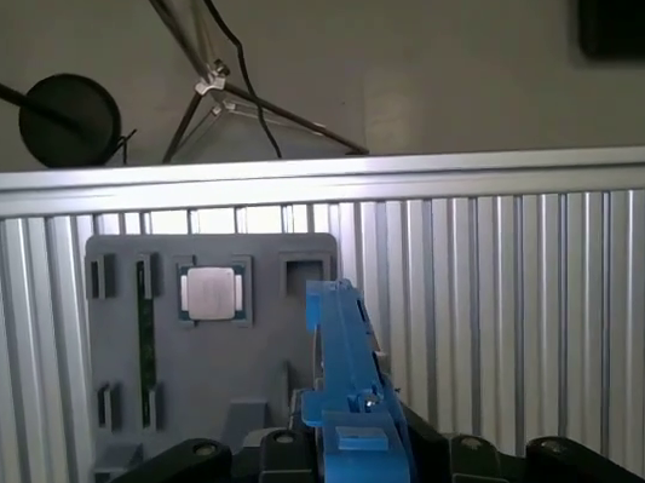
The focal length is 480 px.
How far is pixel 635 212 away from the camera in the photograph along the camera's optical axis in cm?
43.5

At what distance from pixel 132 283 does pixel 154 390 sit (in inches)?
3.48

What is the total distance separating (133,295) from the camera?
37.9cm

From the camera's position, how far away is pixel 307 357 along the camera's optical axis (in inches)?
15.69

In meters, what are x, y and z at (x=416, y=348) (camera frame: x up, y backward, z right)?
(-0.092, -0.415, 0.081)

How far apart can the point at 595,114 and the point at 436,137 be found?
42.6 centimetres

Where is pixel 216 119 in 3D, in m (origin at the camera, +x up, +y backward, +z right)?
(0.289, -1.137, -0.253)

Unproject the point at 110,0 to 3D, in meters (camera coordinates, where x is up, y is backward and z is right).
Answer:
(0.587, -1.159, -0.516)

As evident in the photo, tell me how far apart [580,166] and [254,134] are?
0.844m

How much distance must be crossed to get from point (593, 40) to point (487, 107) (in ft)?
0.989

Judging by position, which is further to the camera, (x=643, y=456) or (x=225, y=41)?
(x=225, y=41)

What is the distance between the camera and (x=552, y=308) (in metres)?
0.427

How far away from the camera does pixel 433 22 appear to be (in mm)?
1232

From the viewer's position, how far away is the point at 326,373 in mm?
151

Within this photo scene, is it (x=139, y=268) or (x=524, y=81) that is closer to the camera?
(x=139, y=268)

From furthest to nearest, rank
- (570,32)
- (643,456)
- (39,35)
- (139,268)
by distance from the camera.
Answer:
(570,32)
(39,35)
(643,456)
(139,268)

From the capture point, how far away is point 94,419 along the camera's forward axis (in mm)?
382

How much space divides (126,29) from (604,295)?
3.854ft

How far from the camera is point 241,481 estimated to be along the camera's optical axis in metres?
0.107

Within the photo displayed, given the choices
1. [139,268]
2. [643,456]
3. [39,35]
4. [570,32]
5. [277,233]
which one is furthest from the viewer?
[570,32]

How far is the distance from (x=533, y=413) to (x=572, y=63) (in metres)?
1.126

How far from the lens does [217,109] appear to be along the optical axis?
113.5 cm

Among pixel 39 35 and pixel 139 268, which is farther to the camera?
pixel 39 35
